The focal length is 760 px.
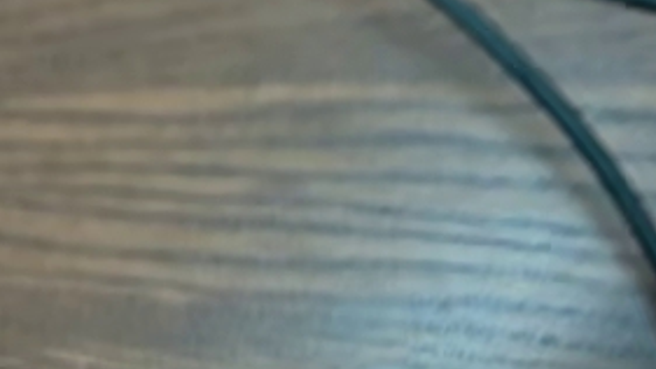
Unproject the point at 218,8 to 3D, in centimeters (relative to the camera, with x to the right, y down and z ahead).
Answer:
(-2.9, -4.7, 20.1)

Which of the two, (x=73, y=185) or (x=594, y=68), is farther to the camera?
(x=73, y=185)

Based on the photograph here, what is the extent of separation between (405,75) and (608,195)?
0.177ft

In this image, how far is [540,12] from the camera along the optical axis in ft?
0.58

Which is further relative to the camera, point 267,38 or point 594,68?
point 267,38

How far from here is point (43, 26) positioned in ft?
0.70

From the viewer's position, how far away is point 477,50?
0.18 m

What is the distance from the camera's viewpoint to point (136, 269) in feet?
0.61

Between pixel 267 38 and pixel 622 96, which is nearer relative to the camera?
pixel 622 96

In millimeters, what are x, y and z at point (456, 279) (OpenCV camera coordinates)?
(28, 21, 167)

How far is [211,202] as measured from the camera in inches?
7.36

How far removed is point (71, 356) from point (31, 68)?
0.08 meters

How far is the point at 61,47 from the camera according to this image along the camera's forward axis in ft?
0.69

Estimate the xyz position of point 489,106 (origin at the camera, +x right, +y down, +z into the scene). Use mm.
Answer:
(37, -18, 175)

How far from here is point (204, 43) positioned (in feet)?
0.65

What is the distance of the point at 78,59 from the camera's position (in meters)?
0.21

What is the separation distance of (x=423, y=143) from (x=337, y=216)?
0.03 meters

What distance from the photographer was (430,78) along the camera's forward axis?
0.593 feet

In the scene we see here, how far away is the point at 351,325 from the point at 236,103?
0.06 m

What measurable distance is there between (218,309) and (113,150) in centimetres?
5.2

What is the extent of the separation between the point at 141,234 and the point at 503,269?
89 mm
